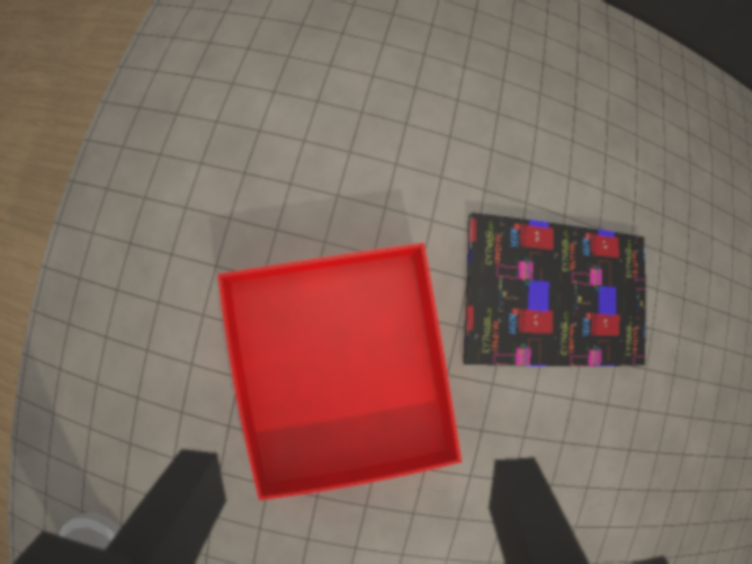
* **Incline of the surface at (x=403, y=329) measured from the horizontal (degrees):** 0°
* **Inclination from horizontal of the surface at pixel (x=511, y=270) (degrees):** 0°
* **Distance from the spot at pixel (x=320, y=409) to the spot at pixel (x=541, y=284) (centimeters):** 24.4 cm
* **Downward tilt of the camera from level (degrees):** 81°
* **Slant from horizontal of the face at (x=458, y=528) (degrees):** 0°
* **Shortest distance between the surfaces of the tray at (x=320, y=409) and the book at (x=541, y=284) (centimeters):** 2.7 cm
